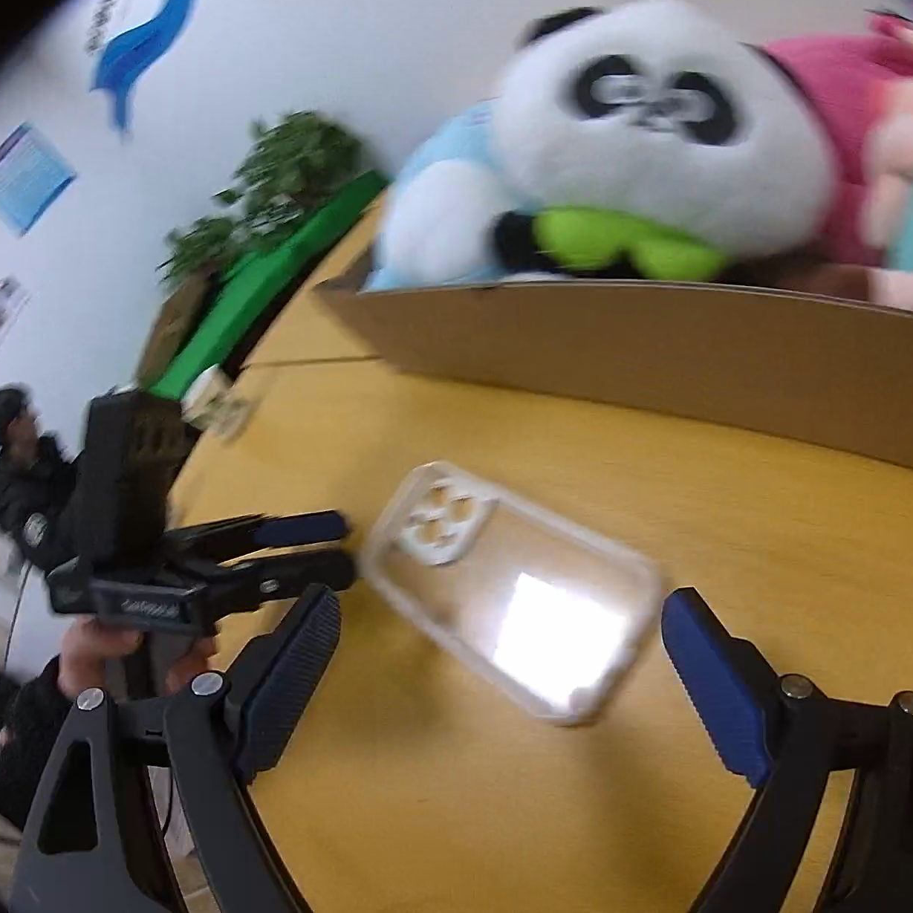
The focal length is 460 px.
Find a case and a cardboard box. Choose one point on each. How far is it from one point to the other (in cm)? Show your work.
Case: at (510, 594), depth ≈ 21.1 cm
Cardboard box: at (718, 364), depth ≈ 15.9 cm
Difference in the image plane ≈ 12.7 cm
Depth difference = 21.1 − 15.9 = 5.2 cm
Total distance = √(difference in the image plane² + depth difference²) = √(12.7² + 5.2²) = 13.7 cm
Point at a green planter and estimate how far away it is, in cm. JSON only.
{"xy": [273, 275], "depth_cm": 99.7}
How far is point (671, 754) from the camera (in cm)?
13.4
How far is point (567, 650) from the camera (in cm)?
18.1
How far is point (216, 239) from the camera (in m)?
1.663
